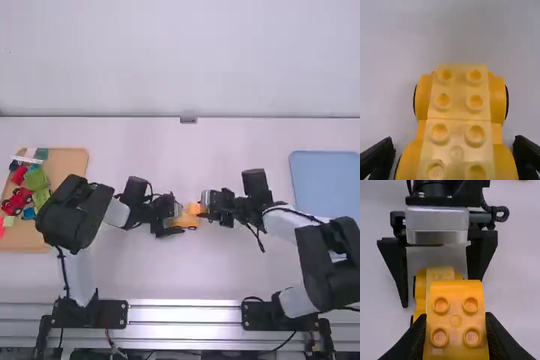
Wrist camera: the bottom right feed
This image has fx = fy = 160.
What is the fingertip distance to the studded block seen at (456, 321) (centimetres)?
0.7 cm
